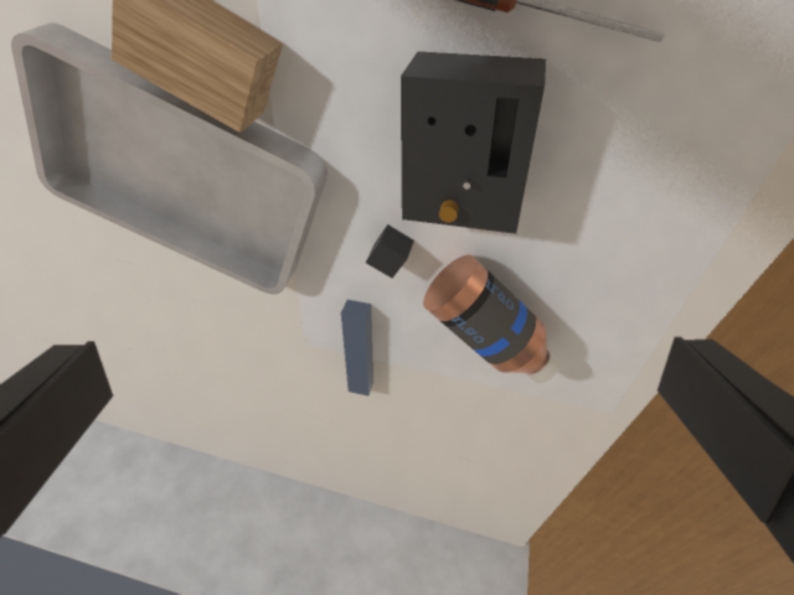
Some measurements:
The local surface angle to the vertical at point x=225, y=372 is 90°.
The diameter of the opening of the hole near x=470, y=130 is 0.7 centimetres.
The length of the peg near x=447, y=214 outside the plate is 0.9 centimetres.
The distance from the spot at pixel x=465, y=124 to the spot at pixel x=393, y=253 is 13.4 centimetres.
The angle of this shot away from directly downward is 45°.
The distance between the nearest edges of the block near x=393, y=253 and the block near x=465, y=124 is 4.6 centimetres.
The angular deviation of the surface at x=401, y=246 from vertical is 0°.
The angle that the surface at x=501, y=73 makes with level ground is 90°.
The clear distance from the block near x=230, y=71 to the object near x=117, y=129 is 1.1 centimetres.
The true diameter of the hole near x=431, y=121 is 0.6 centimetres.
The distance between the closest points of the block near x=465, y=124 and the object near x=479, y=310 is 4.7 centimetres.
